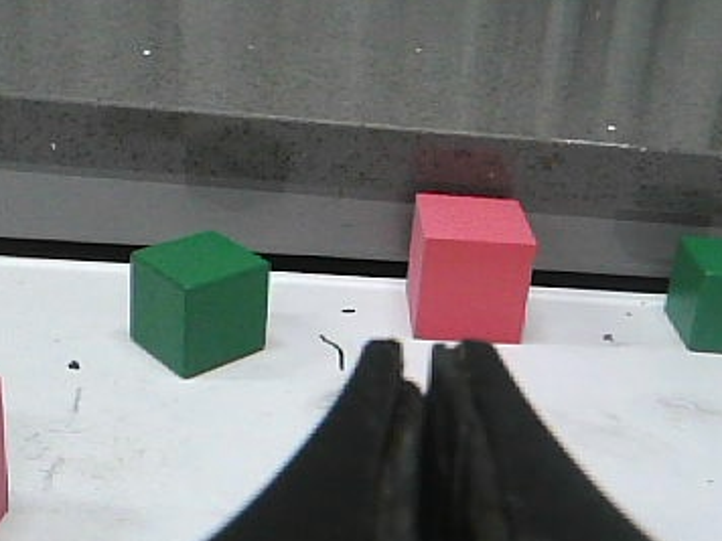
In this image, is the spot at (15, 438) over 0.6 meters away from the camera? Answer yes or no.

No

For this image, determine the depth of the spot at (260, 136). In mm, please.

552 millimeters

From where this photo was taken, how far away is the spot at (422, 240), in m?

0.513 meters

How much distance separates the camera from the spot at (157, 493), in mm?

409 millimeters

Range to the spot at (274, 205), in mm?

580 millimeters

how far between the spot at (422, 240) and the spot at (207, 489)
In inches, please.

6.7 inches

